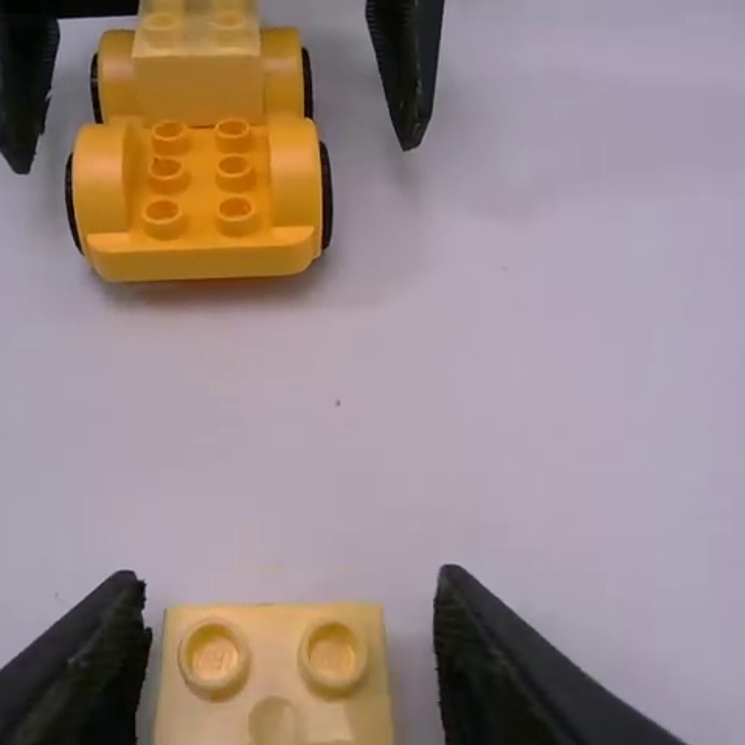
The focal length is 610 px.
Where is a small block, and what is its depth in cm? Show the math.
Position in the image: (272, 669)
Edge pixels: (160, 673), (387, 673)
Size in pixels = 387 - 160 = 227 px
Actual size ≈ 3.1 cm
Depth = focal length × actual size / size in pixels = 610 × 3.1 / 227 = 8.3 cm
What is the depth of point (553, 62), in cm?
22.7
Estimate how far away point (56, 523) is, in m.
0.12
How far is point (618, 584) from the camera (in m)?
0.11
